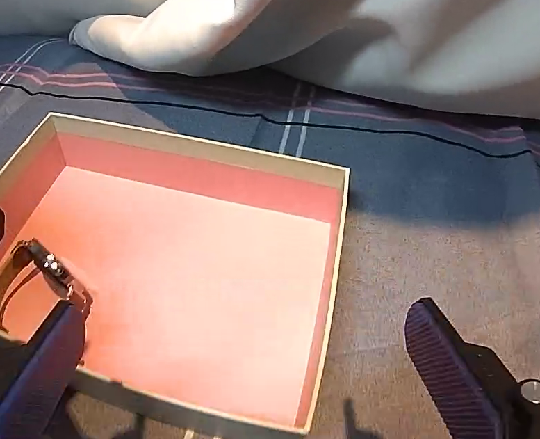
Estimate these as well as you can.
Depth-wise, which is further back, point (23, 14) or point (370, 198)?
Answer: point (23, 14)
Depth-wise, which is further back, point (118, 336) or point (514, 158)?
Answer: point (514, 158)
What depth does the camera see point (203, 250) at, in m? A rough figure will do.
Answer: around 0.26 m
how far away is point (455, 44) from the camera in this shot
Answer in m. A rough figure will do.
Answer: around 0.24 m
What's the camera depth reading for point (330, 226), in m? A rough figure will do.
Answer: around 0.27 m
Determine the distance from point (514, 158) to point (455, 44). Answer in m. A rough figure will do.
Answer: around 0.13 m
Can you measure point (330, 226) to point (118, 336), in m? A rough figure will do.
Answer: around 0.15 m
